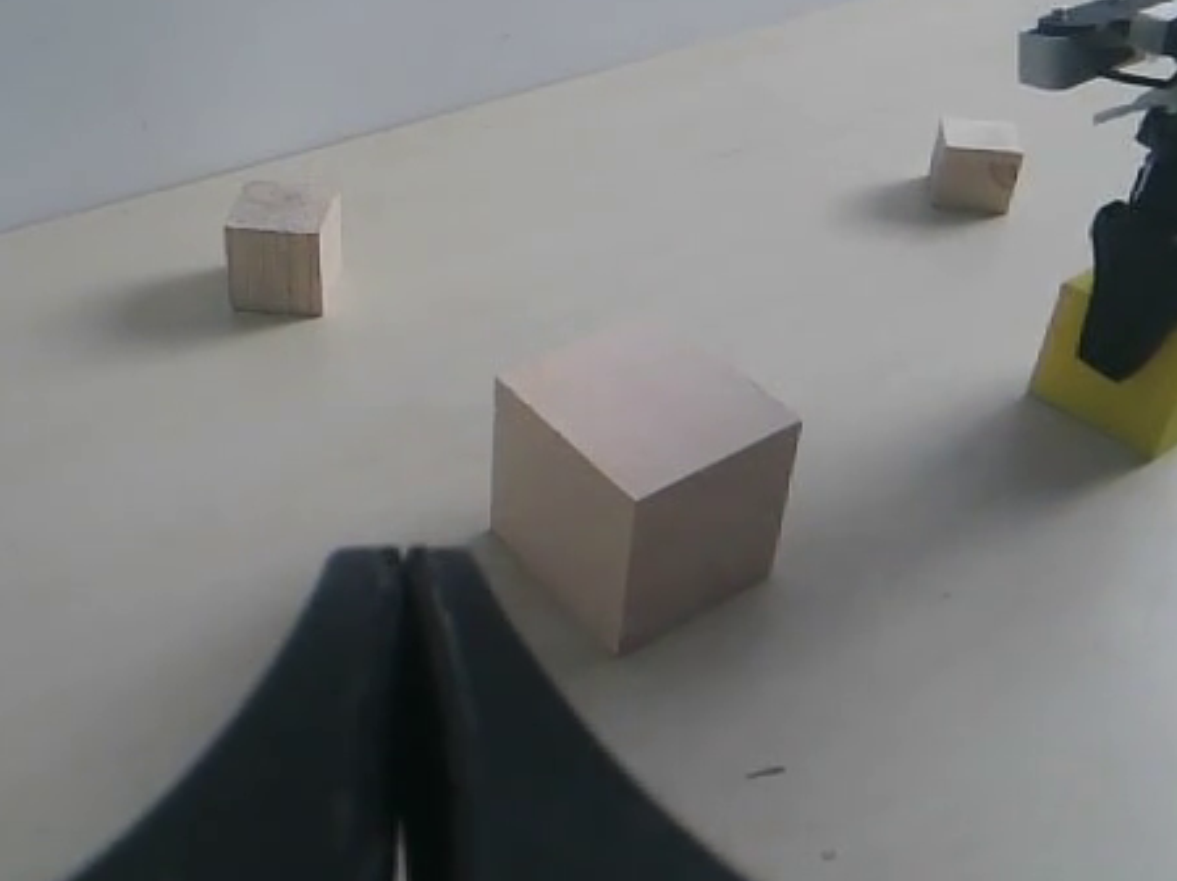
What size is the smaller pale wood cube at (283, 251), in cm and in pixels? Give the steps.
Physical span ≈ 6.6 cm
Endpoints: (283, 184), (283, 313)
Span in pixels = 313 − 184 = 129 px
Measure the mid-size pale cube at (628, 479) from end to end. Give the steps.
Physical span ≈ 12.0 cm
Endpoints: (507, 546), (773, 400)
Span in pixels = √((773 − 507)² + (546 − 400)²) = 303 px
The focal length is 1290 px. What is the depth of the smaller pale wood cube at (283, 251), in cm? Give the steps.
Depth = focal length × physical span / span in pixels = 1290 × 6.6 / 129 = 66.0 cm
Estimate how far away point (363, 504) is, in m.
0.543
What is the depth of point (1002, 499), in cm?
53.8
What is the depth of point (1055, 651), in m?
0.472
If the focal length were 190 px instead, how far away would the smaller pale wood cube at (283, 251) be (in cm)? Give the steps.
Depth = focal length × physical span / span in pixels = 190 × 6.6 / 129 = 9.7 cm
